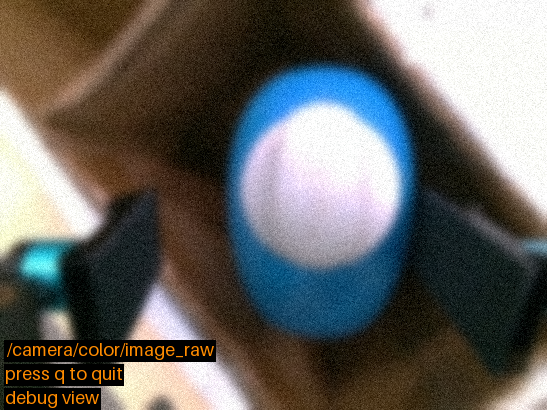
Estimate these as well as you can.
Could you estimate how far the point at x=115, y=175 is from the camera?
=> Roughly 5.1 inches.
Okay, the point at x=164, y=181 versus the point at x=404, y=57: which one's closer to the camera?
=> The point at x=404, y=57 is the nearer one.
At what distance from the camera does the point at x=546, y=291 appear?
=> Estimated at 2.7 inches.
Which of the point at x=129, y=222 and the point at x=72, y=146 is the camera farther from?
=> The point at x=72, y=146, by depth.
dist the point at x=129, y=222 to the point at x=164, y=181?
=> roughly 3.5 inches
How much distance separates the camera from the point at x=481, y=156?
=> Somewhere near 4.0 inches.
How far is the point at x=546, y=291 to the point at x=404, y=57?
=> Just about 2.6 inches.
